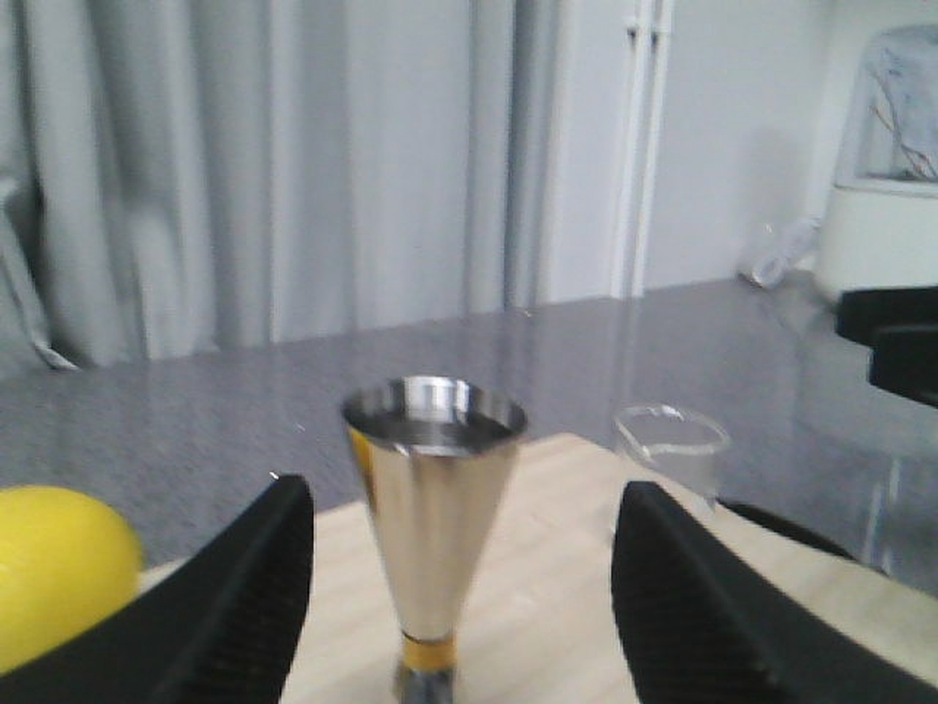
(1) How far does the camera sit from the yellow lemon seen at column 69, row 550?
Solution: Approx. 0.219 metres
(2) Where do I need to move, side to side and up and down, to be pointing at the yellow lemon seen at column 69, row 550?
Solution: Left by 0.119 metres; down by 0.069 metres
